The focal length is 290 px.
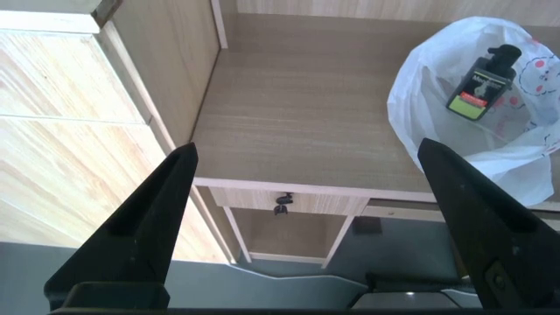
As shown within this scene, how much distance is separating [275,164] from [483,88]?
1.168 feet

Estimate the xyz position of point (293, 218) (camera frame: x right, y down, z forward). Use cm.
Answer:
(5.4, 19.2, 101.6)

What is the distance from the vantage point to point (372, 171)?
453 mm

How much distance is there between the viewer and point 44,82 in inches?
12.43

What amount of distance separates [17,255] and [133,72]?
1.23 m

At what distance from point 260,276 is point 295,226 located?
21.9 centimetres

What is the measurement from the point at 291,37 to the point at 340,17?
0.14 meters

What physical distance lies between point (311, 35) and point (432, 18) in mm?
292

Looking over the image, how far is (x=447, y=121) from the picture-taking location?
0.51m

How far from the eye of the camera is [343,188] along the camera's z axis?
43.8 cm

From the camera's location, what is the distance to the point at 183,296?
0.98 metres

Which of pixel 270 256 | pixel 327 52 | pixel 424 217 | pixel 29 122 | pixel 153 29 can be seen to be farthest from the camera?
pixel 270 256

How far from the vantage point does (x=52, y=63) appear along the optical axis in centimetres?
29.1

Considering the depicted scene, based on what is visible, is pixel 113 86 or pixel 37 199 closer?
pixel 113 86

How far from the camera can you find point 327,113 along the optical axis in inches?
20.44

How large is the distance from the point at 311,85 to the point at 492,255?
19.90 inches

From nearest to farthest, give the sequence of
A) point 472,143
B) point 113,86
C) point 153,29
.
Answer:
point 113,86, point 153,29, point 472,143

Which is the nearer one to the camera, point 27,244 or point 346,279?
point 346,279

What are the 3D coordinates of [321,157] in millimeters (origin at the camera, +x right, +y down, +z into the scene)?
(70, -10, 468)

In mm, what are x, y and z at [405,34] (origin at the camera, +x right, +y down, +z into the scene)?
(290, -293, 653)

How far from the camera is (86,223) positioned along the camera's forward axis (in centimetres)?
72.6

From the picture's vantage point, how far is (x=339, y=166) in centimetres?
45.8
